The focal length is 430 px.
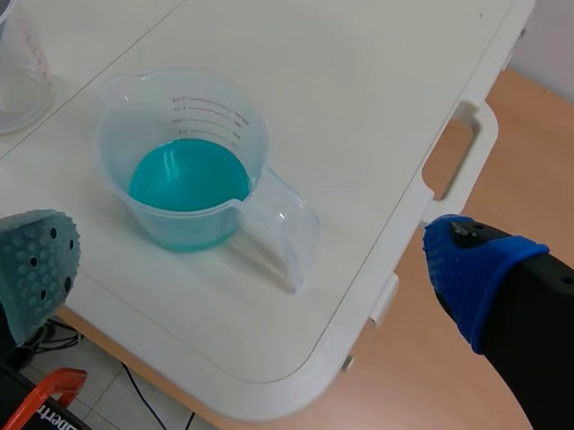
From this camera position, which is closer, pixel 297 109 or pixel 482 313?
pixel 482 313

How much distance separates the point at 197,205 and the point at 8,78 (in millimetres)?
152

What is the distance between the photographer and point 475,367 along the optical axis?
1.744 feet

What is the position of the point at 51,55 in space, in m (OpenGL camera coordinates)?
(-0.191, 0.129, -0.344)

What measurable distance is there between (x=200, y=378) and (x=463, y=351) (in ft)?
1.297

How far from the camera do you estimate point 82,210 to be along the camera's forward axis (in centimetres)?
29.8

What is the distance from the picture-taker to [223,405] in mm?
264

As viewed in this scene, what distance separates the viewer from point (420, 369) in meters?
0.523

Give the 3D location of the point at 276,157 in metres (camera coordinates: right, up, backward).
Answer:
(-0.008, 0.046, -0.342)

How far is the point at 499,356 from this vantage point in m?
0.089

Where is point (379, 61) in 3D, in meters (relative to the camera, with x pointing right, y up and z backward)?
(0.087, 0.144, -0.399)

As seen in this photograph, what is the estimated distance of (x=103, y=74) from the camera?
0.345 m

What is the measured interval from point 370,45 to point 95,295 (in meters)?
0.323

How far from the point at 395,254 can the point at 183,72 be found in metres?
0.199

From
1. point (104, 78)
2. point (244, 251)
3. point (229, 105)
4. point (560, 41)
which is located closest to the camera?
point (229, 105)

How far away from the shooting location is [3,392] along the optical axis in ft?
1.377

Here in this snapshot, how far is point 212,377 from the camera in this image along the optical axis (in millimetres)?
270

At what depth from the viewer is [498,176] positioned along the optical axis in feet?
2.167

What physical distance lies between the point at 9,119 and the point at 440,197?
348mm

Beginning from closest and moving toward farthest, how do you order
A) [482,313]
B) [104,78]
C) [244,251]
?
[482,313]
[244,251]
[104,78]

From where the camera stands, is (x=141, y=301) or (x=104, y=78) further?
(x=104, y=78)

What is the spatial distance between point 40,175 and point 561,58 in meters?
0.740

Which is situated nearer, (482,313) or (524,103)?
(482,313)
